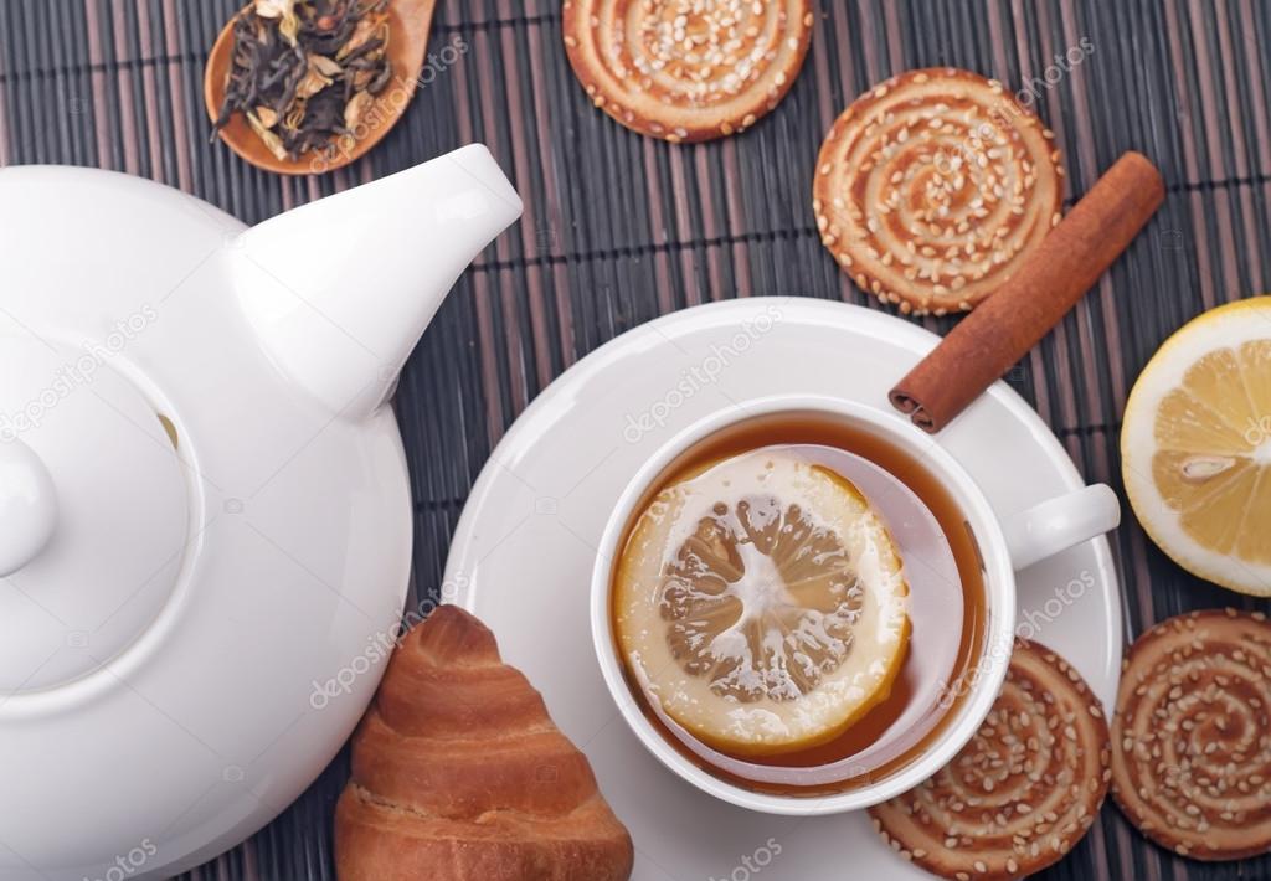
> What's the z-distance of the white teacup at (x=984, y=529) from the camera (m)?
Approximately 0.379 meters.
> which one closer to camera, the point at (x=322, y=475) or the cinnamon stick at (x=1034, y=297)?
The point at (x=322, y=475).
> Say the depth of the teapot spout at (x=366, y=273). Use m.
Approximately 0.343 meters.
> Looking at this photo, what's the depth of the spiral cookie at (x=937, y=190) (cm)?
Approximately 44.3 centimeters.
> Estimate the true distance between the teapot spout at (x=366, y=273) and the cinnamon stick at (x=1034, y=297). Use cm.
Approximately 16.7 centimeters.
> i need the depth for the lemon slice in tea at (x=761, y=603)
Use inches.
Approximately 15.7 inches.
